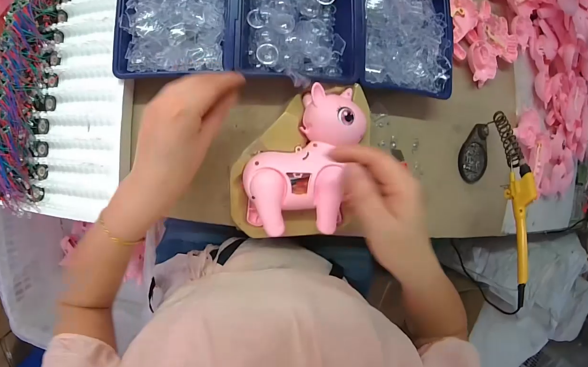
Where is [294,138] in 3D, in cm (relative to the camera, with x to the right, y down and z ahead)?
(0.1, -5.0, 32.4)

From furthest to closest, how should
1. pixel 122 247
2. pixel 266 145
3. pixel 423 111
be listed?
pixel 423 111 → pixel 266 145 → pixel 122 247

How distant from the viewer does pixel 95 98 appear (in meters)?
0.311

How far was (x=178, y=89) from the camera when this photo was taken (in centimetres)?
21.5

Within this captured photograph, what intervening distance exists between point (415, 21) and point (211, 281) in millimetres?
408

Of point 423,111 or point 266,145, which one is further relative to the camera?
point 423,111

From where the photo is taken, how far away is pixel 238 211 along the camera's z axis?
1.078 ft

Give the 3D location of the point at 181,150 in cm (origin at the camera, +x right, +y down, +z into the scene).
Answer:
(-8.7, -2.5, 21.4)

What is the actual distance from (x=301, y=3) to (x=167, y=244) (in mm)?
419

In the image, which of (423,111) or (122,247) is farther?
(423,111)

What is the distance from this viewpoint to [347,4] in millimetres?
304

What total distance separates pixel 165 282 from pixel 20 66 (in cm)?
40.5

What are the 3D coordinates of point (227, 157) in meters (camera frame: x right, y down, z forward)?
(-0.082, -0.032, 0.357)

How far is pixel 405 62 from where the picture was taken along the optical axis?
34.2 cm

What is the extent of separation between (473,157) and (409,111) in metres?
0.149

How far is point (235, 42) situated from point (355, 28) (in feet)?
0.465

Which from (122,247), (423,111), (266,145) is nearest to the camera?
(122,247)

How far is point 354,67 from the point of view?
1.035 feet

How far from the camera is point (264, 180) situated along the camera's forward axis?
0.289 meters

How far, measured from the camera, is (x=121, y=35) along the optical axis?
0.862ft

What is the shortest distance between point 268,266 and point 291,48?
276mm

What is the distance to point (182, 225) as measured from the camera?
17.78 inches
